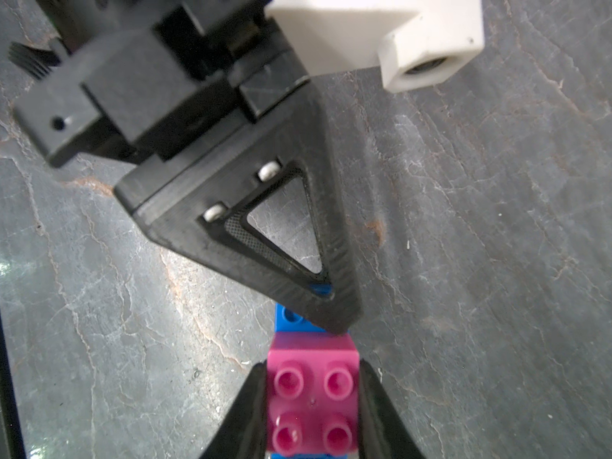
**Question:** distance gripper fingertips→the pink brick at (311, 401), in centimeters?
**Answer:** Around 1.1 centimeters, I'd say.

